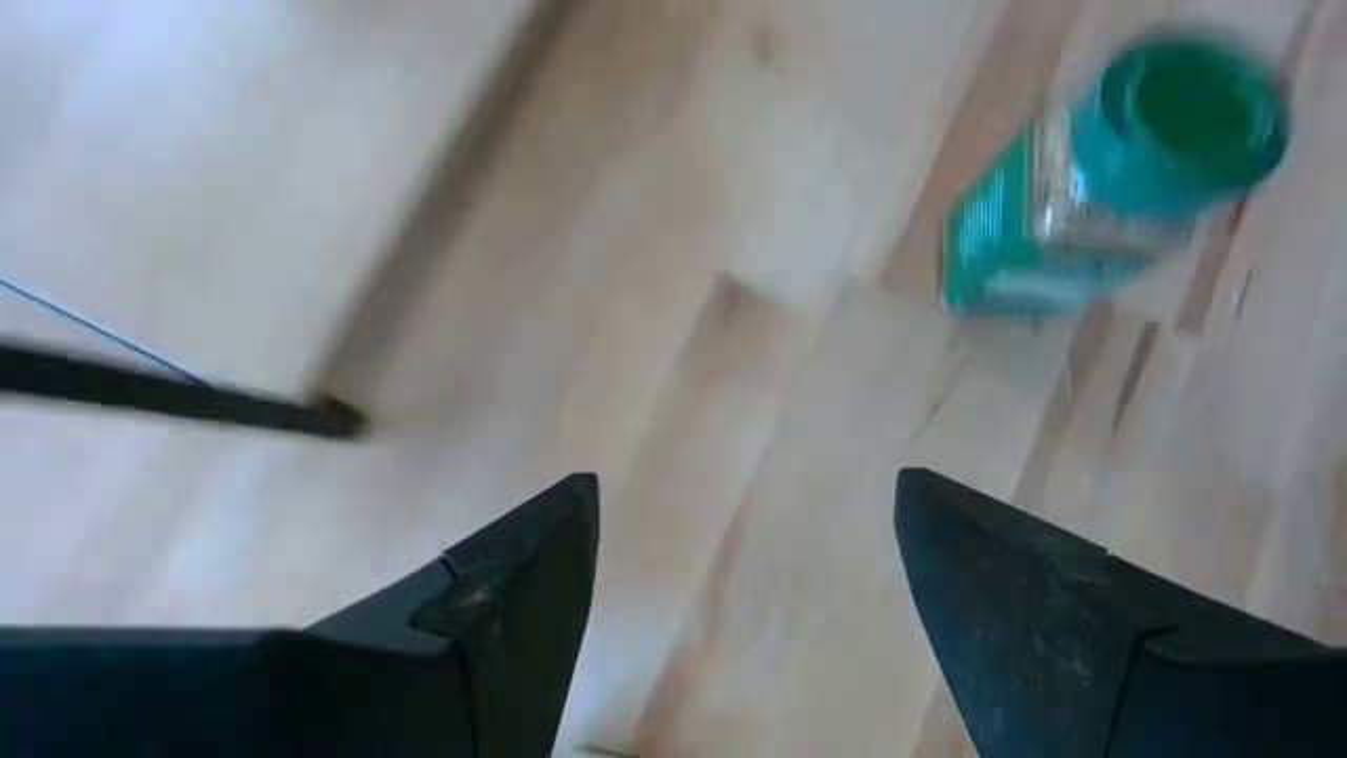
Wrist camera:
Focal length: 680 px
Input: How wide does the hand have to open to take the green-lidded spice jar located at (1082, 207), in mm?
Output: 50 mm
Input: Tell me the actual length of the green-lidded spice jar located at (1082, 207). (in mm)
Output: 112 mm
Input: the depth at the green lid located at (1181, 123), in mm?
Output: 154 mm
